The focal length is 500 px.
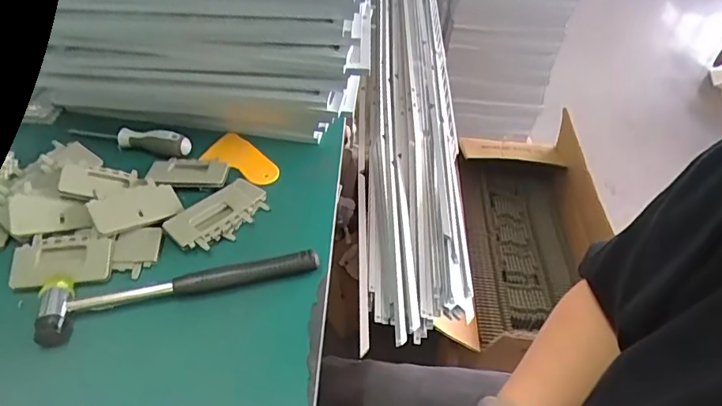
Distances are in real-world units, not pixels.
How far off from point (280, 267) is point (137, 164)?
249 mm

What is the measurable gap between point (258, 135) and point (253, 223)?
14.7cm

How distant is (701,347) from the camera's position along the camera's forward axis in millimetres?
240

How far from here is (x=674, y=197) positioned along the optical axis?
289 mm

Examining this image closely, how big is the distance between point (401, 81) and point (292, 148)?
0.52 metres

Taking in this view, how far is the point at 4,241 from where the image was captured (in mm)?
486

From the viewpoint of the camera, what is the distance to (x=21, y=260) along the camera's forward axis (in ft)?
1.51

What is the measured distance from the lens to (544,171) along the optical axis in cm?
118.1

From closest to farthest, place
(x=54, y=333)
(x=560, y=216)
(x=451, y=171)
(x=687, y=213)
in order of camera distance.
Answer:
(x=687, y=213)
(x=54, y=333)
(x=451, y=171)
(x=560, y=216)

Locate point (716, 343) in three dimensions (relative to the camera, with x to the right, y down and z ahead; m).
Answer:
(0.166, 0.066, 0.233)

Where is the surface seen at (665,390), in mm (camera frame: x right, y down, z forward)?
(152, 94, 250)

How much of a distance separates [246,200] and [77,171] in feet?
0.57

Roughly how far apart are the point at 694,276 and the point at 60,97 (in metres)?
0.66

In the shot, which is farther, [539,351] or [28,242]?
[28,242]

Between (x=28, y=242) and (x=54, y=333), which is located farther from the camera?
(x=28, y=242)

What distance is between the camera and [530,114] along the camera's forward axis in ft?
5.51

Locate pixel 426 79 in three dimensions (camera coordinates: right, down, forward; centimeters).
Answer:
(14.2, -27.0, 109.0)

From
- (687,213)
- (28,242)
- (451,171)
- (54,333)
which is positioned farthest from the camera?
(451,171)

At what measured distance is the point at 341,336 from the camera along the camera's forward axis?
129.5 cm

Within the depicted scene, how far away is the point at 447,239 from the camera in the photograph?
737 millimetres

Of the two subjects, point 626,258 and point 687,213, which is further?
point 626,258

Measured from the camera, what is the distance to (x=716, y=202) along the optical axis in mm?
256

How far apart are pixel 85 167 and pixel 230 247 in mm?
184
